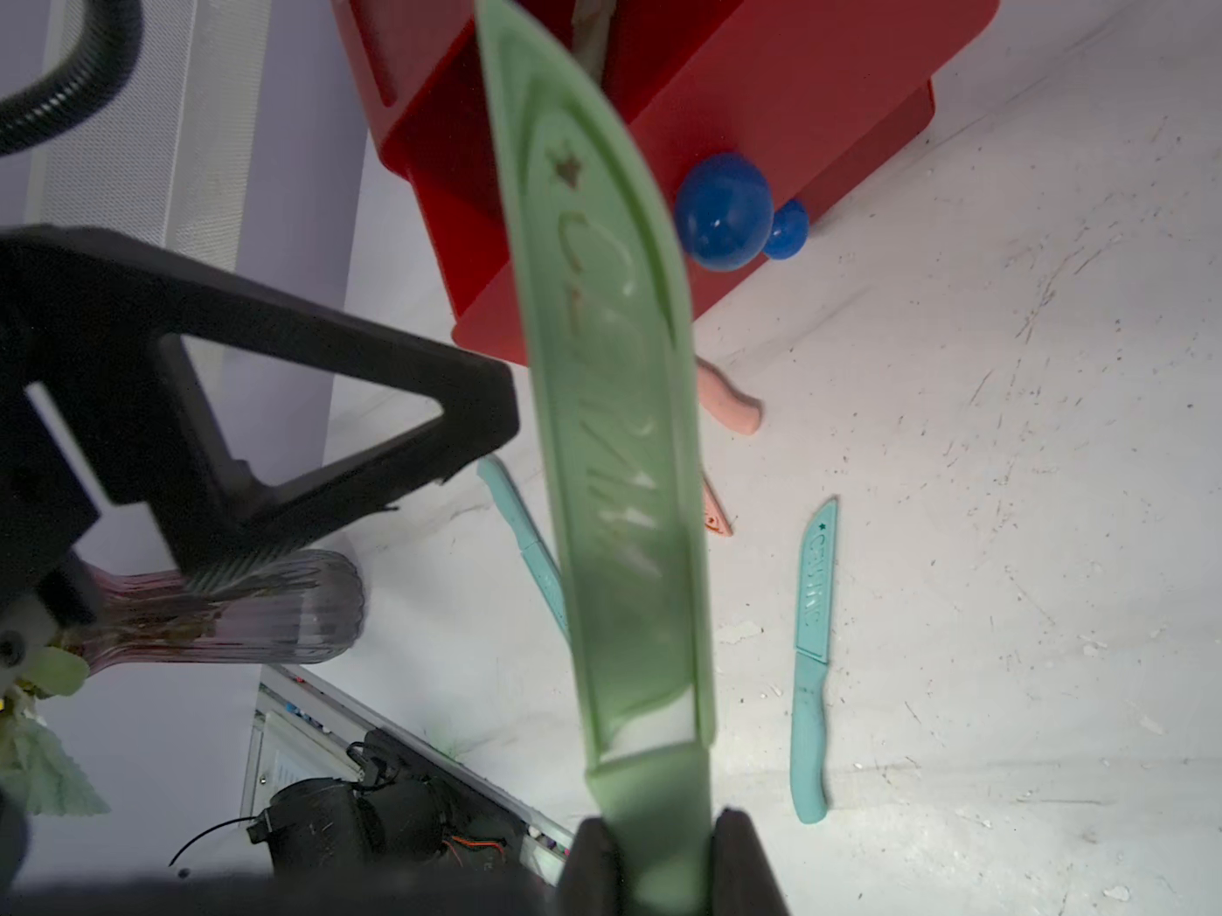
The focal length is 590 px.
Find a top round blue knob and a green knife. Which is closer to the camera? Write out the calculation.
Top round blue knob: pixel (725, 202), depth ≈ 17.3 cm
Green knife: pixel (823, 526), depth ≈ 34.4 cm
Compare the depths: 17.3 < 34.4
Closer to the camera: top round blue knob
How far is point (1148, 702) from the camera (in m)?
0.265
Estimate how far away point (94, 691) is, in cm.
56.0
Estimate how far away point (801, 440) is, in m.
0.355
